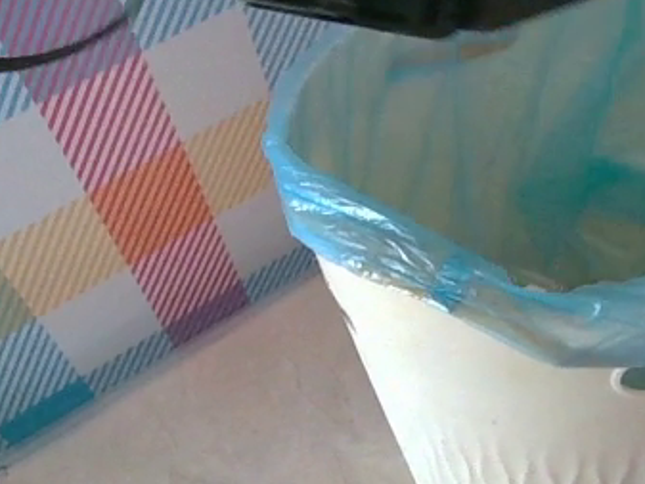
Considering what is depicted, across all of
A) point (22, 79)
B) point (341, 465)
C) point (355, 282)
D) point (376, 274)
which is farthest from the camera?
point (341, 465)

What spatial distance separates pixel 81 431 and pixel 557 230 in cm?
42.2

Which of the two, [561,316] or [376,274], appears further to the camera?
[376,274]

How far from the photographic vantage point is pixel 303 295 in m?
0.694

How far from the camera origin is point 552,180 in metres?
0.512

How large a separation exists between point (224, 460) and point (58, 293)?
201 millimetres

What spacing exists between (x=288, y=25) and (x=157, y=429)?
1.151ft

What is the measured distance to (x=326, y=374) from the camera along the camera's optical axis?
626 mm

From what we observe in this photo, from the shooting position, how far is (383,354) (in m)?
0.344

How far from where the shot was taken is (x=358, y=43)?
1.358 feet

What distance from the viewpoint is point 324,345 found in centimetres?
64.8

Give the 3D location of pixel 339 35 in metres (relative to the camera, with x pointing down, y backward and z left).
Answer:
(-0.113, -0.409, -0.009)

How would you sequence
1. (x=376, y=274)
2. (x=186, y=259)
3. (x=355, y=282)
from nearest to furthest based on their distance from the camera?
(x=376, y=274), (x=355, y=282), (x=186, y=259)

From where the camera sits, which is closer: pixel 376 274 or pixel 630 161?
pixel 376 274

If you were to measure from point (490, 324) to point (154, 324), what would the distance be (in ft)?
1.669

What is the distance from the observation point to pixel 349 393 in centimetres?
60.7

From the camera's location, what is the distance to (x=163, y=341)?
731mm

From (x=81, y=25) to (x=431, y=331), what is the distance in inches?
14.59

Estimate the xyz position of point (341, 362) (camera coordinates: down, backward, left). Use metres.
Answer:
(0.100, -0.630, -0.016)

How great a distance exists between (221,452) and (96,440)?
0.114 meters

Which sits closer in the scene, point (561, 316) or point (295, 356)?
point (561, 316)

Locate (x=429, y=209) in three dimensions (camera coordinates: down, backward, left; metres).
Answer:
(-0.022, -0.502, -0.071)

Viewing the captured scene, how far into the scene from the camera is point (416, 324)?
290 mm
